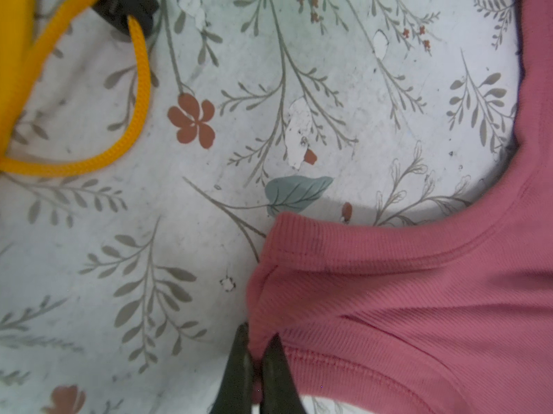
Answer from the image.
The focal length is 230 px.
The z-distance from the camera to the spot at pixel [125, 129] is 0.074 m.
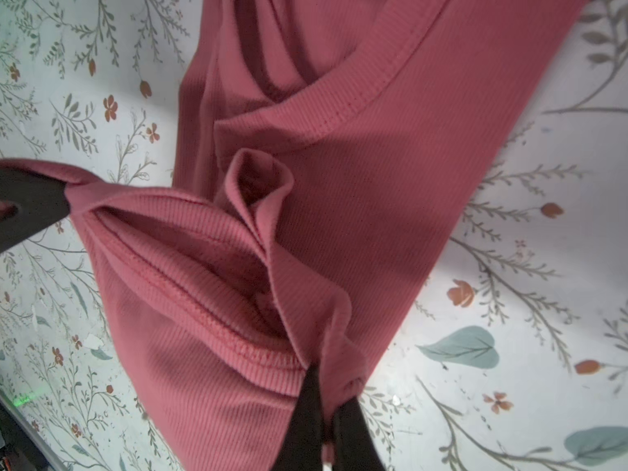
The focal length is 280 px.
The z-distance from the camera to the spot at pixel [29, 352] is 0.329 m.
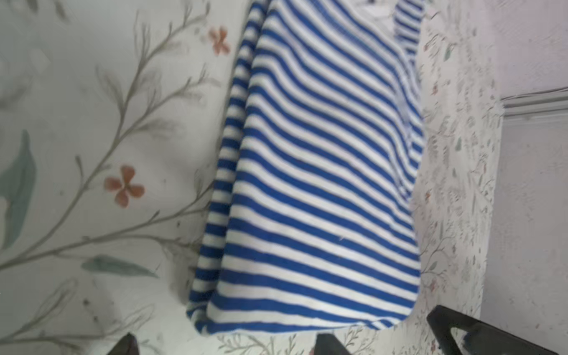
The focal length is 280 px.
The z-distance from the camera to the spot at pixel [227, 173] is 0.124 m.
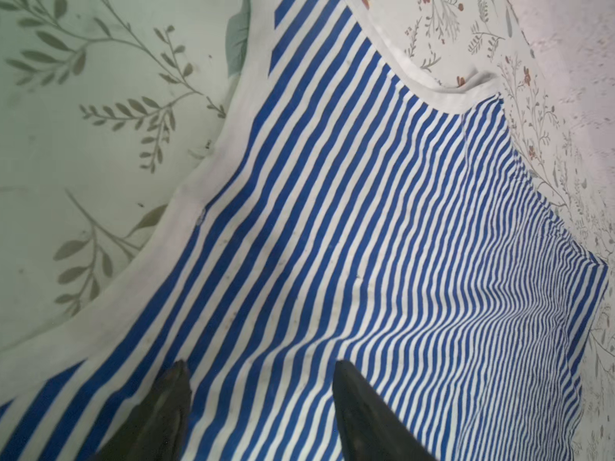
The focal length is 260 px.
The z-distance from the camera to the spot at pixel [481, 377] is 0.224 m.
